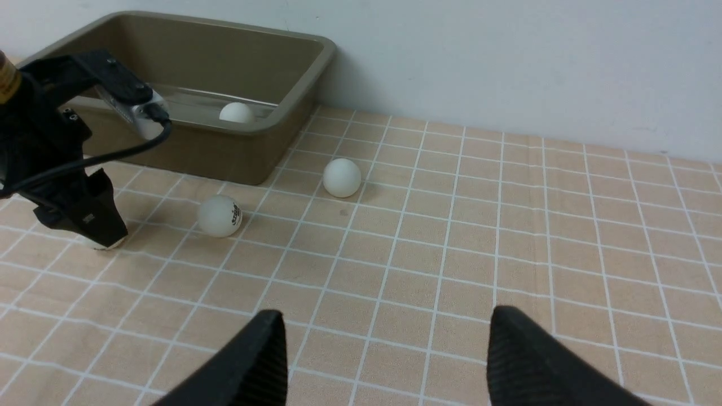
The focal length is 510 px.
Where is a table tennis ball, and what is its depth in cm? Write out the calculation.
Location: (342, 172)
Edges: (322, 178), (361, 178)
Span in pixels = 361 - 322 = 39 px
Real span ≈ 3.9 cm
Depth = focal length * real span / span in pixels = 510 * 3.9 / 39 = 51.0 cm
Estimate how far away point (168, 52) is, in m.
0.666
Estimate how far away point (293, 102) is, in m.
0.501
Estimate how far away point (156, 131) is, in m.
0.379
